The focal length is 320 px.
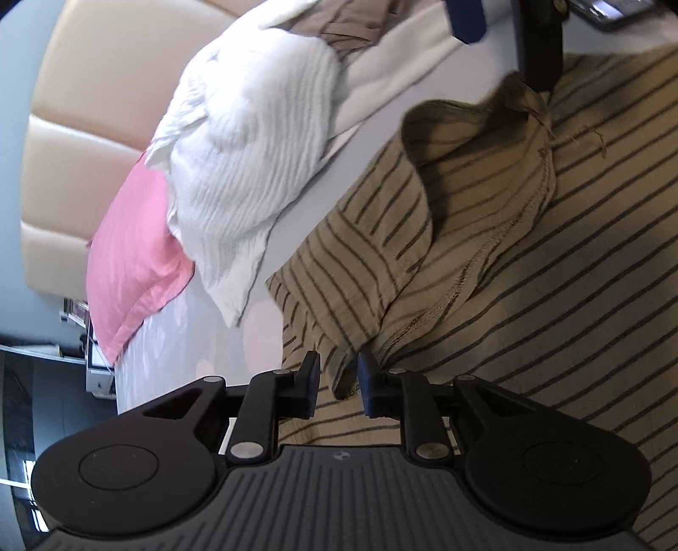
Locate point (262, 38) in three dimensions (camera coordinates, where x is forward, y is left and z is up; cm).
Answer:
(18.6, 6.3, 19.1)

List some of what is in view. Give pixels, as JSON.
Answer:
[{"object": "beige headboard", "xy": [97, 106]}]

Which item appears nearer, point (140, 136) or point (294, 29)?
point (294, 29)

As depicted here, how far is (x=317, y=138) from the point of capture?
0.205 metres

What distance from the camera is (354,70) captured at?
18.2 centimetres

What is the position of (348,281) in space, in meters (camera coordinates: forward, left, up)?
(0.191, -0.003, 0.001)

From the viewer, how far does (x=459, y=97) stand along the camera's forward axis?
15.7 cm

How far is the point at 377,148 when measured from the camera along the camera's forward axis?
0.198m

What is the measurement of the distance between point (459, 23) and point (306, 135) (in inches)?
5.06

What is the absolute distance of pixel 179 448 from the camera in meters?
0.055

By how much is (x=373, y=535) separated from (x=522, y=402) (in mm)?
59

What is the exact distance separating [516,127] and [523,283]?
0.081 metres

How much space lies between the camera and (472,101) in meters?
0.151

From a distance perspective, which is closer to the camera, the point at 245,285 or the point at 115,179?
the point at 245,285

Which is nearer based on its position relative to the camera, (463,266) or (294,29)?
(463,266)

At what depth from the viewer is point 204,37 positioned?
0.531m

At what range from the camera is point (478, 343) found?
0.131 m

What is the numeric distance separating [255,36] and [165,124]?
0.116 meters
